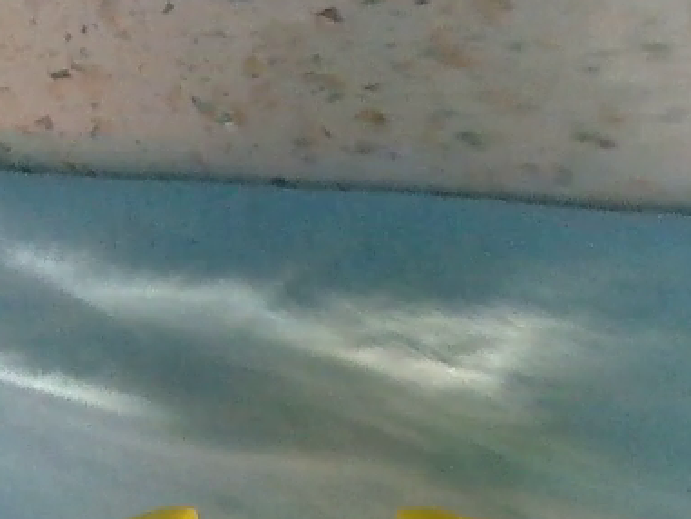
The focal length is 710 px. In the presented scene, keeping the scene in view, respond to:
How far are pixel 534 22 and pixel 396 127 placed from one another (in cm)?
1.8

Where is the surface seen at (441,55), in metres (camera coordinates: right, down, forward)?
(0.010, -0.022, 0.077)

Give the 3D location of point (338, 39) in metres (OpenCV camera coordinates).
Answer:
(-0.001, -0.024, 0.077)

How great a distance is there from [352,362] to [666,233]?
0.041 meters

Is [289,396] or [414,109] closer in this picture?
[414,109]

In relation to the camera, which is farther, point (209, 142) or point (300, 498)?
point (300, 498)

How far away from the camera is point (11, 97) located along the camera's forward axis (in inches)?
3.30

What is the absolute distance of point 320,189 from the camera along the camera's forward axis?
8.5cm

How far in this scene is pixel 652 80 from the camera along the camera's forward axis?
0.076 metres

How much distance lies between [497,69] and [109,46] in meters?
0.043

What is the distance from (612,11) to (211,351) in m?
0.063

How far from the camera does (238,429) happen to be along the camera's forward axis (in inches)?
4.14

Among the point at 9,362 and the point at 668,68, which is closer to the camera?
the point at 668,68

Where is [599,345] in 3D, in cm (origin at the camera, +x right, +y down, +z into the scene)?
(3.1, 1.1, 9.1)

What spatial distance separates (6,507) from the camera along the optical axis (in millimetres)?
122

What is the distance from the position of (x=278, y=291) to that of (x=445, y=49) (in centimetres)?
3.5

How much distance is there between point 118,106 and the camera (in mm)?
83

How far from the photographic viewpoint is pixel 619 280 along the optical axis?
86mm

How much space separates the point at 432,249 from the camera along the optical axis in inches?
3.40

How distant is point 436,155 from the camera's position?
8.2 centimetres
